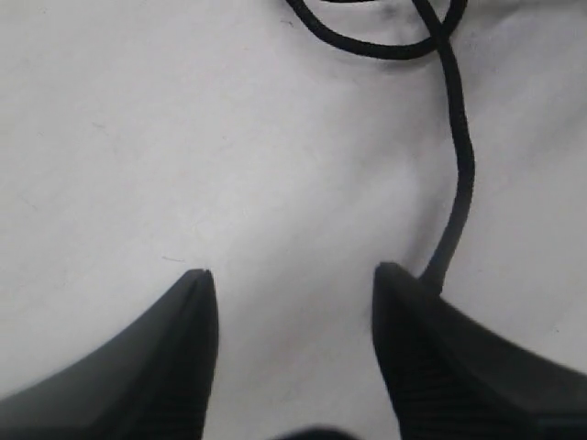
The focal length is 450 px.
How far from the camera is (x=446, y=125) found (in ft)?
0.787

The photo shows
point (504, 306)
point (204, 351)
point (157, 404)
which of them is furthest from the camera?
point (504, 306)

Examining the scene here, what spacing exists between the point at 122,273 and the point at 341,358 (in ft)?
0.388

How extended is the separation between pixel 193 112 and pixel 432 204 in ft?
0.441

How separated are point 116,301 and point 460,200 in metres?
0.183

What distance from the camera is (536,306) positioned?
0.231 m

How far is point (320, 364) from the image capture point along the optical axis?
0.226 m

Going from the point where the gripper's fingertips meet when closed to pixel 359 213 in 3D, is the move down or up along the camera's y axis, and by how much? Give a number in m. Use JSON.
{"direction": "up", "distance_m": 0.025}

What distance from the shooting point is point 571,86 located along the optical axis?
0.242m

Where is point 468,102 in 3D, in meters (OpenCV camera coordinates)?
(0.093, -0.052, 0.241)

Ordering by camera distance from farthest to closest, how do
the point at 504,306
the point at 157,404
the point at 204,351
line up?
1. the point at 504,306
2. the point at 204,351
3. the point at 157,404

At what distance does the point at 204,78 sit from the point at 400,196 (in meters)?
0.121

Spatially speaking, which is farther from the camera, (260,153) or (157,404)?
(260,153)

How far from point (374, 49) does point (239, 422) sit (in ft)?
0.660

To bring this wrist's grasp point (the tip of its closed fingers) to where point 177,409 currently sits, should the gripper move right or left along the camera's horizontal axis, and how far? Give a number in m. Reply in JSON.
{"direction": "left", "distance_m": 0.023}

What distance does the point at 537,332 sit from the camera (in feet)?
0.755

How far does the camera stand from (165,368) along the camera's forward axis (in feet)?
0.254

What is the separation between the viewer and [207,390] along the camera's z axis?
0.360ft

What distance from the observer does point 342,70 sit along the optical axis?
242 millimetres

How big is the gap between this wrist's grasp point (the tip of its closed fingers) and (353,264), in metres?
0.116

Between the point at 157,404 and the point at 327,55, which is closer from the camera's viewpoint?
the point at 157,404

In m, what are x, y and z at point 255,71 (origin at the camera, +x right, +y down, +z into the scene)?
(-0.019, -0.068, 0.241)

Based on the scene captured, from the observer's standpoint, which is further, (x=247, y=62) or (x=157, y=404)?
(x=247, y=62)

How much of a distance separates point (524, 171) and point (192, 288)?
0.201m

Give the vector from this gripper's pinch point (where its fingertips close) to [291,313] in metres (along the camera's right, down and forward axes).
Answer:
(-0.002, 0.026, 0.109)

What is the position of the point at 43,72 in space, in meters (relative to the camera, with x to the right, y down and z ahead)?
(-0.129, -0.066, 0.238)

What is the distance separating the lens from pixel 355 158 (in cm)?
23.7
